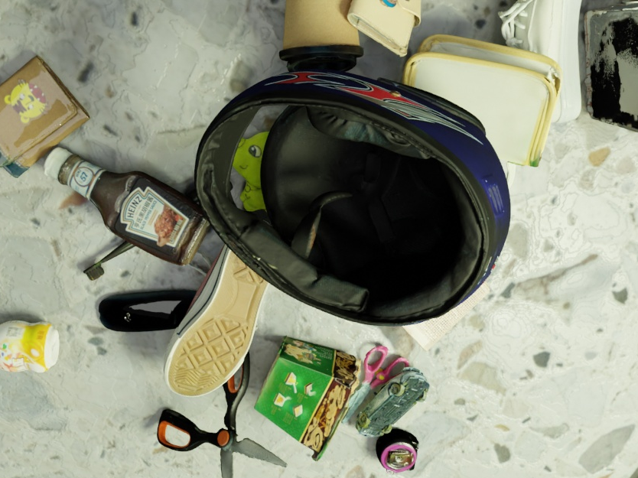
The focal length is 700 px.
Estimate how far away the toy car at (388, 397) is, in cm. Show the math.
Edges: (359, 433), (422, 373)
Real span ≈ 11.7 cm
Apparent span = √((422 - 359)² + (433 - 373)²) = 87 px
Depth = focal length × real span / apparent span = 700 × 11.7 / 87 = 94.1 cm
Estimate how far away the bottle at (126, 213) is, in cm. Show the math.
Edges: (45, 158), (201, 242)
Real span ≈ 20.4 cm
Apparent span = √((201 - 45)² + (242 - 158)²) = 177 px
Depth = focal length × real span / apparent span = 700 × 20.4 / 177 = 80.7 cm
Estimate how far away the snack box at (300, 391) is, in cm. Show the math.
Edges: (356, 358), (312, 457)
Real span ≈ 13.9 cm
Apparent span = √((356 - 312)² + (457 - 358)²) = 108 px
Depth = focal length × real span / apparent span = 700 × 13.9 / 108 = 90.1 cm
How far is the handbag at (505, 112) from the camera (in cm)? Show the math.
Edges: (422, 41), (541, 154)
Real span ≈ 18.7 cm
Apparent span = √((541 - 422)² + (154 - 41)²) = 164 px
Depth = focal length × real span / apparent span = 700 × 18.7 / 164 = 79.8 cm
